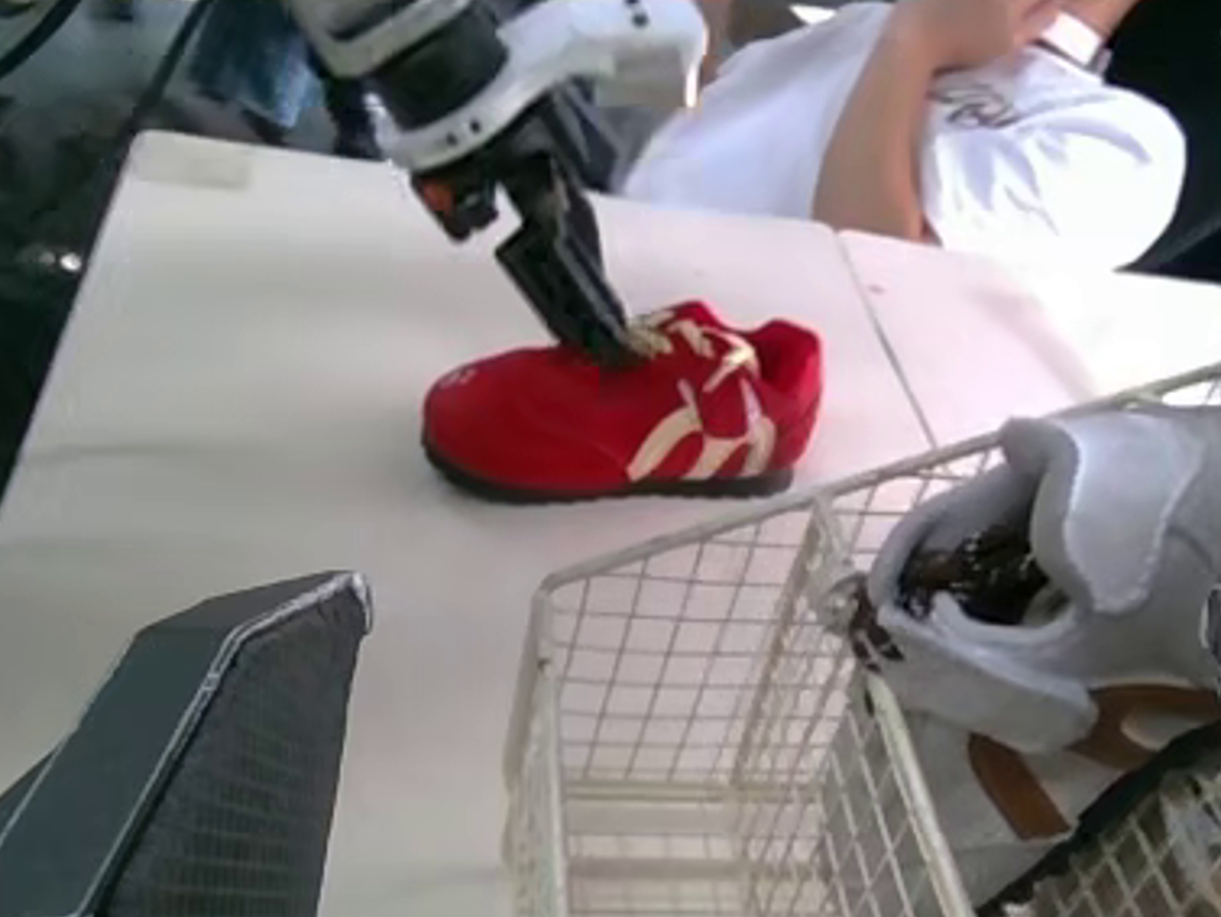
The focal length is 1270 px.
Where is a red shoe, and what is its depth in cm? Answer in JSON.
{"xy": [707, 419], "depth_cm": 49.2}
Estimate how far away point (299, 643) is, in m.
0.087
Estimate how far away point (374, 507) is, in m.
0.490
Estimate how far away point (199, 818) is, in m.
0.069
